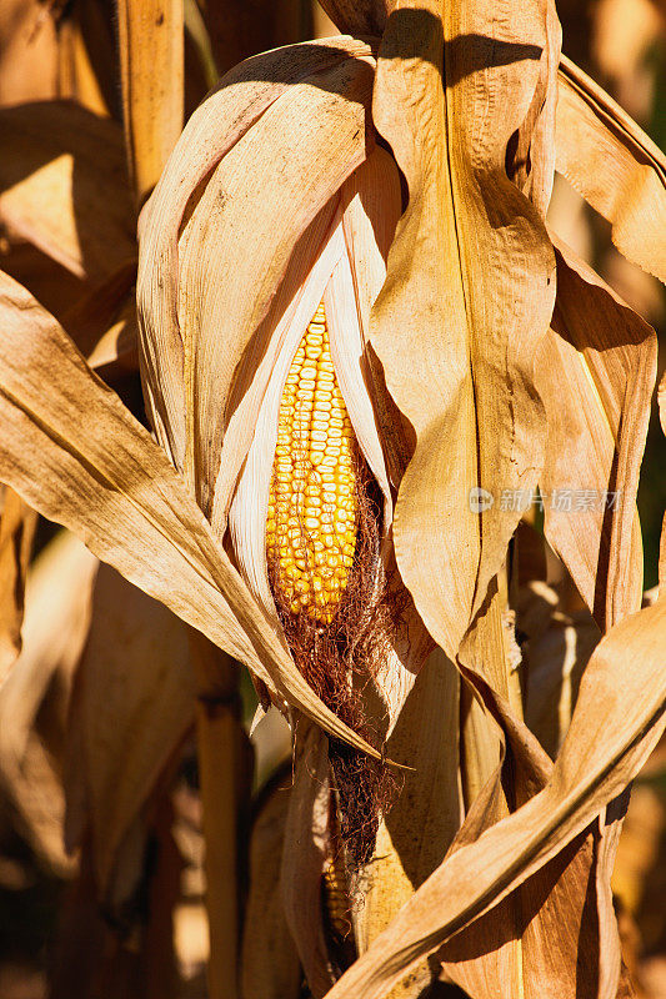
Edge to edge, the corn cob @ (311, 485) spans 39 millimeters.
